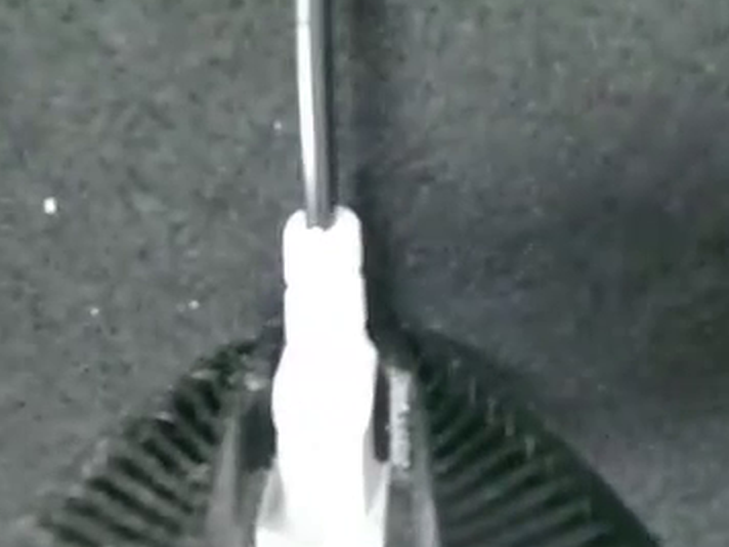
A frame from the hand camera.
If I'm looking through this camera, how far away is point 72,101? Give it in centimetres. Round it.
Roughly 10 cm
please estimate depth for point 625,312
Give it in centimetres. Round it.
Roughly 11 cm
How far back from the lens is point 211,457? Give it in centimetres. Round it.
Roughly 10 cm
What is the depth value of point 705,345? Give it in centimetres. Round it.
Roughly 12 cm
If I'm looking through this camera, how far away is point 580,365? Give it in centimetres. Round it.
Roughly 12 cm
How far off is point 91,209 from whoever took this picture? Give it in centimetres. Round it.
Roughly 11 cm
